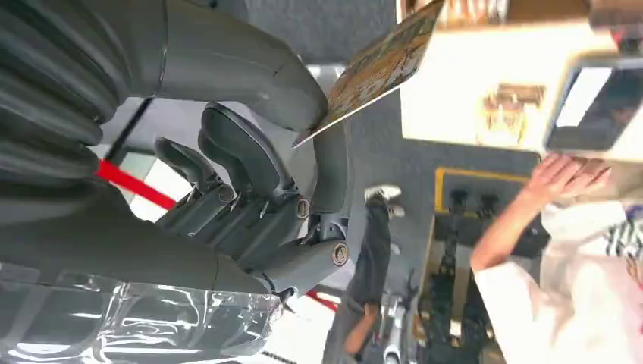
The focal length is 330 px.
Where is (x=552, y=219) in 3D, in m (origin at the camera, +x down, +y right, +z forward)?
(0.083, 0.548, 0.774)

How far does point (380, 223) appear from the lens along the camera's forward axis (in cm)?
205.8

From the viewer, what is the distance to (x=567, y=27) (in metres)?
0.319

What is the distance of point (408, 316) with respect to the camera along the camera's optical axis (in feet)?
6.108

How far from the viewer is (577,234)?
0.737 meters

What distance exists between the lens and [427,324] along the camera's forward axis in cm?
174.8

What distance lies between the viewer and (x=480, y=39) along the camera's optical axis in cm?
35.8

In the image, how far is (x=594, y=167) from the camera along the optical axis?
1.558 ft

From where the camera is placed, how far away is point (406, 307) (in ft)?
6.185

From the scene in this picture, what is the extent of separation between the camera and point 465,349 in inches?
63.60
